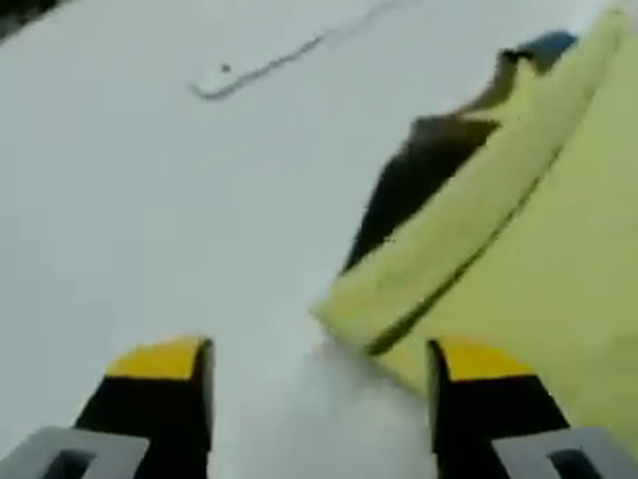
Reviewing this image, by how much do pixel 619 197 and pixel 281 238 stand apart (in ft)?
0.604

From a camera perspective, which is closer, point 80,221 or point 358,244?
point 358,244

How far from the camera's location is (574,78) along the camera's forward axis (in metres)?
0.227

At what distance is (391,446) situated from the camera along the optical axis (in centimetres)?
14.3

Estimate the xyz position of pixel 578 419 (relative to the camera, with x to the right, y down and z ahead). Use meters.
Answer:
(0.098, 0.074, 0.126)

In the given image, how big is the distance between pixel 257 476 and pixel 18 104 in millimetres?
456

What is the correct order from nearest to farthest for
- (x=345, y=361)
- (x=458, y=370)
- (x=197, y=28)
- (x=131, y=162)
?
1. (x=458, y=370)
2. (x=345, y=361)
3. (x=131, y=162)
4. (x=197, y=28)

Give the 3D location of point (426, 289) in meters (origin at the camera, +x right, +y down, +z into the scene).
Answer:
(0.044, 0.021, 0.165)

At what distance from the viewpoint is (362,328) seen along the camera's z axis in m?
0.157

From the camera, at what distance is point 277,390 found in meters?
0.164

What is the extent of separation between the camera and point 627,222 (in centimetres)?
17.1

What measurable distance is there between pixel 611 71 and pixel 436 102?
0.151 metres

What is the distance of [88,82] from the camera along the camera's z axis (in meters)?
0.356

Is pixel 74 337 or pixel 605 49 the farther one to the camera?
pixel 605 49

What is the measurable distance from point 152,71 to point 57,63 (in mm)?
196

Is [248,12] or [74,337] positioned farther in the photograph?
[248,12]

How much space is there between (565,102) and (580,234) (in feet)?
0.326

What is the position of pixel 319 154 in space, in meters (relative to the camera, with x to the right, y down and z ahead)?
(0.001, -0.050, 0.241)

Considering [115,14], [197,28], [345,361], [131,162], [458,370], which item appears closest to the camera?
[458,370]

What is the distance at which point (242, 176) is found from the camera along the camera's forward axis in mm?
240

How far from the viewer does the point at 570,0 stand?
0.335m

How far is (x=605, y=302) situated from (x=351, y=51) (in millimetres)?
265

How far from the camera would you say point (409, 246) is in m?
0.167
